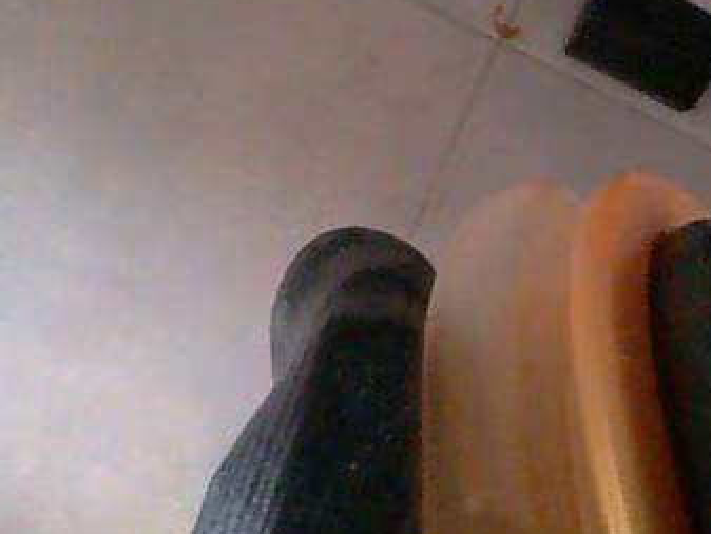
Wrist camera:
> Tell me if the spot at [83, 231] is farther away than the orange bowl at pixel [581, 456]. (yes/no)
Yes
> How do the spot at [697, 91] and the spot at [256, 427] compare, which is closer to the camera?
spot at [256, 427]
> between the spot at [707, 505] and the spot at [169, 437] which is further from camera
spot at [169, 437]
